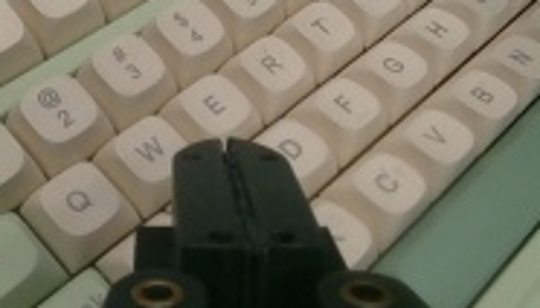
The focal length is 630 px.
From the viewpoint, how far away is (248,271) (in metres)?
0.075

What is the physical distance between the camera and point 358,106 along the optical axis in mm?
149

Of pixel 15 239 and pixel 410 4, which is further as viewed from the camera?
pixel 410 4

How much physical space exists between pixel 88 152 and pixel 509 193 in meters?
0.091

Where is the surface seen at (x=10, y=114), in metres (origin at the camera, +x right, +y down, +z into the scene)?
(-0.055, -0.008, 0.127)

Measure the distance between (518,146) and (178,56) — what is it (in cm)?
8.0

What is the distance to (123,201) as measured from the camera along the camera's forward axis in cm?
12.3

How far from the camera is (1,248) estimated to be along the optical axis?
0.110 meters

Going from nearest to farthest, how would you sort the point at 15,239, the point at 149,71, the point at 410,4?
1. the point at 15,239
2. the point at 149,71
3. the point at 410,4

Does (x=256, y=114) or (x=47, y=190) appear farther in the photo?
(x=256, y=114)

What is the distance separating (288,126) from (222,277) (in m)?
0.071

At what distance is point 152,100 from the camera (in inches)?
5.43

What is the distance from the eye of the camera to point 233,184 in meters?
0.088

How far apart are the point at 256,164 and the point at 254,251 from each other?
0.018 metres

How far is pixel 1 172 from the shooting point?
0.117 m

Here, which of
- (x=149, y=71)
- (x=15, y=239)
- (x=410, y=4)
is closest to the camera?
(x=15, y=239)

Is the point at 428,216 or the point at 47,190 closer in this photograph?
the point at 47,190

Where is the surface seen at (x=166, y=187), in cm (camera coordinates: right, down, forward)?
(-2.2, 0.7, 12.9)

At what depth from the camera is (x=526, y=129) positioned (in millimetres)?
159

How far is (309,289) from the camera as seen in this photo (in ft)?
0.249

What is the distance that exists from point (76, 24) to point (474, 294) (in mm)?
104

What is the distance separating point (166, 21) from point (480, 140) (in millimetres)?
76

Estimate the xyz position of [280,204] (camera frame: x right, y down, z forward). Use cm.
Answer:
(0.1, 0.7, 8.3)
